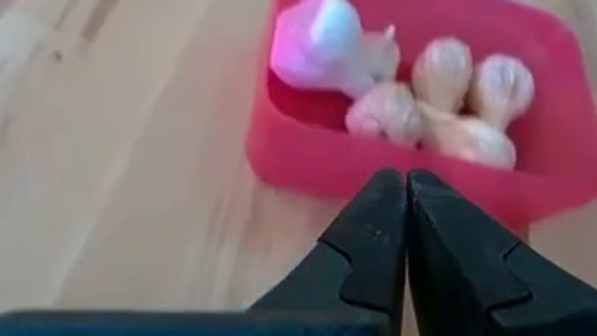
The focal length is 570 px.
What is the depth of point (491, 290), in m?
0.062
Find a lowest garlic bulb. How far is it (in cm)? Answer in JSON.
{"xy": [382, 117], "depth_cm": 29.2}
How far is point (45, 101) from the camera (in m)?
0.271
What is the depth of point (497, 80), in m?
0.345
